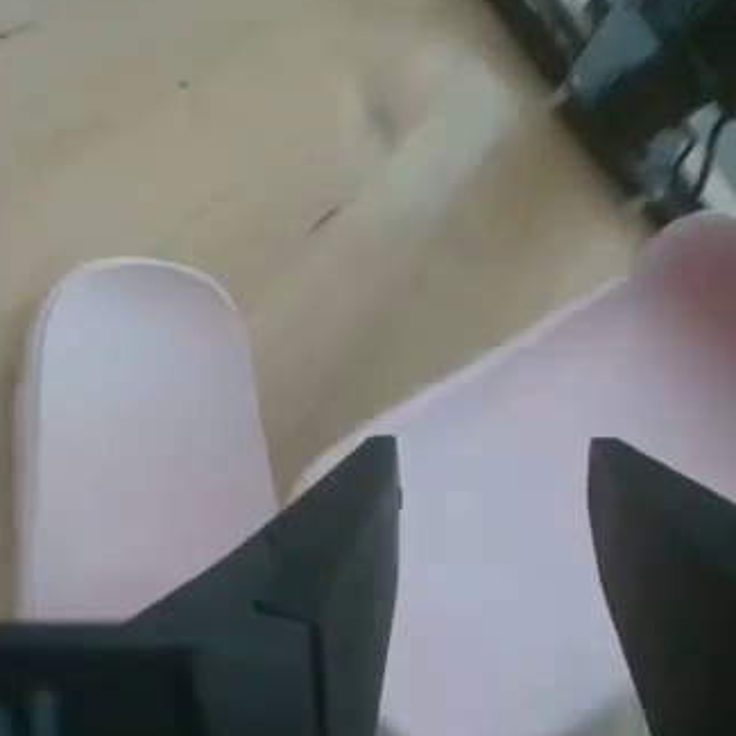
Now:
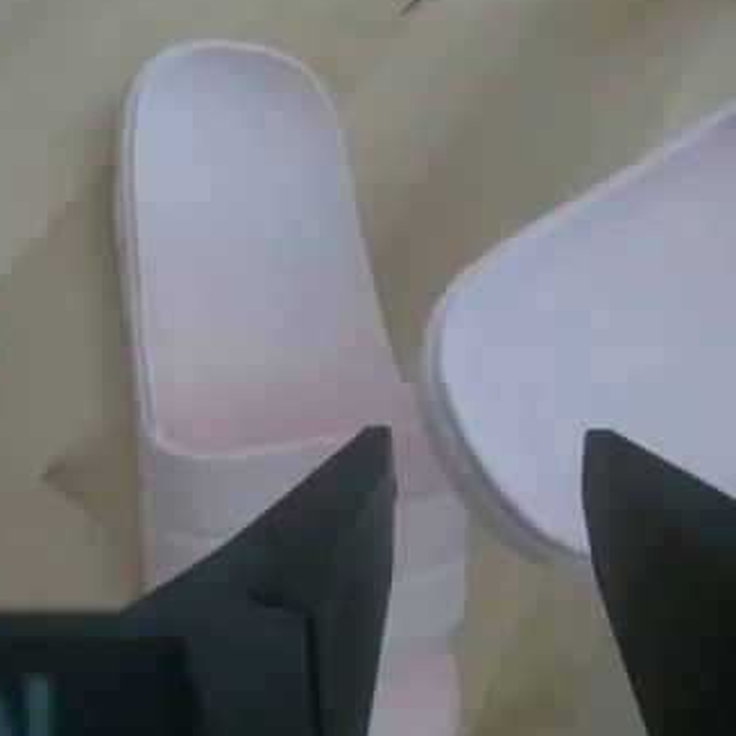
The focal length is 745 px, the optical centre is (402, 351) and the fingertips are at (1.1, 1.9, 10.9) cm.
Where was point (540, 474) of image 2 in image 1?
[430, 696]
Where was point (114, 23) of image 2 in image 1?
[32, 239]
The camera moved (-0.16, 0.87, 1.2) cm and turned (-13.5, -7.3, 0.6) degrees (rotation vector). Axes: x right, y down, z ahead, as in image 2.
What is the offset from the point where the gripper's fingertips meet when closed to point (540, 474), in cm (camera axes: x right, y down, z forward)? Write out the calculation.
In image 1: (430, 696)
Lens distortion: small
Corrected for the turn = (430, 696) rotated by (13.5, 7.3, -0.6) degrees = (523, 502)
Disparity in y = 502 - 474 = 28 px
Pixels from centre = 502 - 351 = 151 px
Depth = (focal length * move down - pixels from centre * move ahead) / disparity = (745 * 0.87 - 151 * 1.2) / 28 = (648.15 - 181.2) / 28 = 466.95 / 28 = 16.7 cm
Right of the camera = (x - centre x) * depth / focal length = (540 - 402) * 16.7 / 745 = 3.1 cm
Down from the camera = (y - centre y) * depth / focal length = (474 - 351) * 16.7 / 745 = 2.8 cm
From the fingertips = (right, down, depth) - fingertips = (3.1, 2.8, 16.7) - (1.1, 1.9, 10.9) = (2.0, 0.9, 5.8) cm
Would the fingertips close on that exact spot? no
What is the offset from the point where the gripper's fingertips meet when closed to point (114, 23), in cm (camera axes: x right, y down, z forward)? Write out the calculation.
In image 1: (32, 239)
Lens distortion: small
Corrected for the turn = (32, 239) rotated by (13.5, 7.3, -0.6) degrees = (123, 64)
Disparity in y = 64 - 23 = 41 px
Pixels from centre = 64 - 351 = -287 px
Depth = (focal length * move down - pixels from centre * move ahead) / disparity = (745 * 0.87 - (-287) * 1.2) / 41 = (648.15 - (-344.4)) / 41 = 992.55 / 41 = 24.2 cm
Right of the camera ~ -9.4 cm
Down from the camera ~ -10.8 cm
From the fingertips = (right, down, depth) - fingertips = (-9.4, -10.8, 24.2) - (1.1, 1.9, 10.9) = (-10.5, -12.7, 13.3) cm
Would the fingertips close on that exact spot? no
